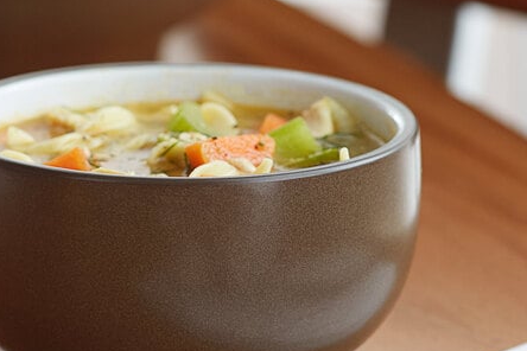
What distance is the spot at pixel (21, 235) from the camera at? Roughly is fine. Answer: 21 in
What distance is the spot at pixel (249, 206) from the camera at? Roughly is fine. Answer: 21 in
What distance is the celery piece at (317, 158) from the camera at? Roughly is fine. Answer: 22 in
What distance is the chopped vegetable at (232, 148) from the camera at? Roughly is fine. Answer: 22 in
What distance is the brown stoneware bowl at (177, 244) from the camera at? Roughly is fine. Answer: 21 in
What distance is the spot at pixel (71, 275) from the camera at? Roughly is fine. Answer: 21 in
